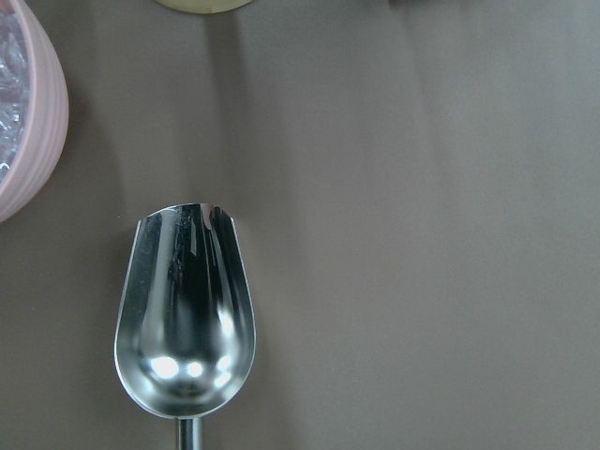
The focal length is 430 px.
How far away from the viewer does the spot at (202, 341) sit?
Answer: 302 millimetres
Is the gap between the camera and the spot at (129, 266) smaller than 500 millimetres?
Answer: yep
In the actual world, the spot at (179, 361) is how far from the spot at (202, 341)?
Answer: 20 millimetres
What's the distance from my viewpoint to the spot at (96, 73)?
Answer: 336 millimetres
